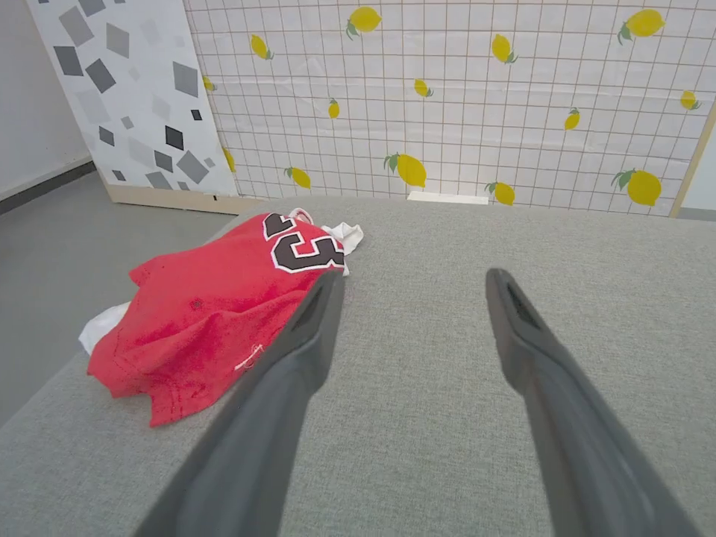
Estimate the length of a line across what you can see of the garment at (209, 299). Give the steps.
Real size ~ 20.7 cm
Edges: (115, 397), (297, 209)
Size in pixels = sqrt((297 - 115)**2 + (397 - 209)**2) = 262 px
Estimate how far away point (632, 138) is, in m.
0.828
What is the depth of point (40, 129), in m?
1.330
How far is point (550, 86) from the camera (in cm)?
80.6
